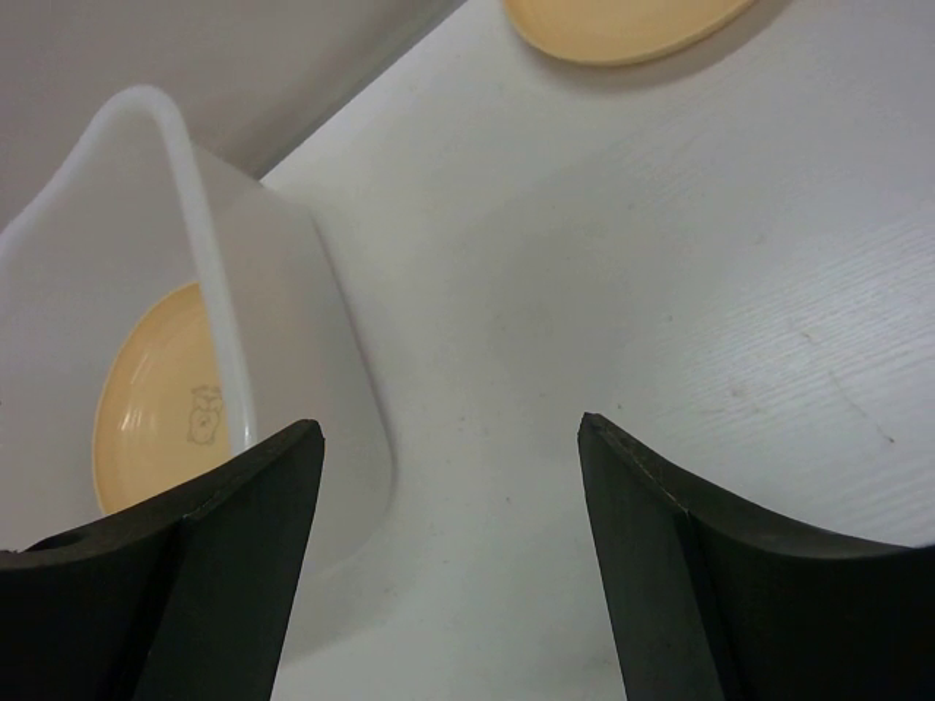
Figure out whether the yellow plate at column 161, row 430 lies left or right of the hand.
(A) right
(B) left
(B)
How much approach distance remains between the fingertips and the yellow plate at column 161, row 430?
(A) 0.087m
(B) 0.160m
(B)
